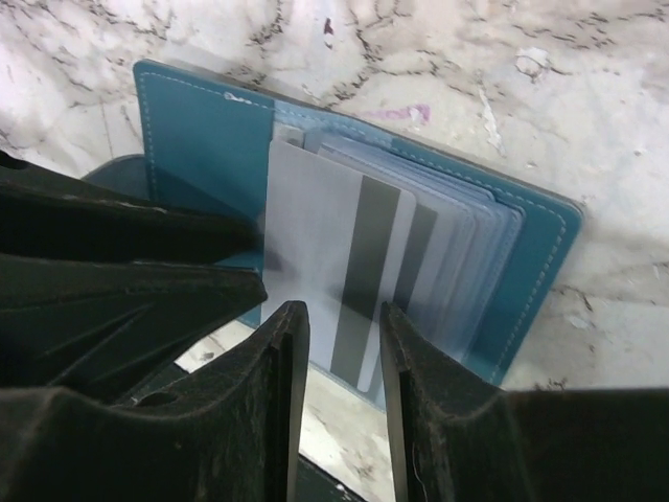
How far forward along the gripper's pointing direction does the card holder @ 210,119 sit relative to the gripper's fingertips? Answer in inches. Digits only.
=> 2.6
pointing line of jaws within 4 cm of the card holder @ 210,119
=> No
